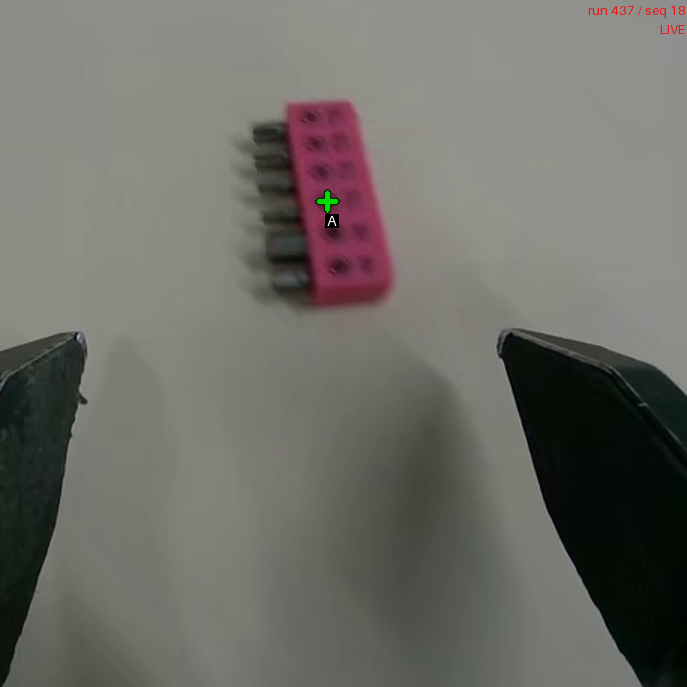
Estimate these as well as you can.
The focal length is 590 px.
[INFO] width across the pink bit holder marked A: 2.6 centimeters
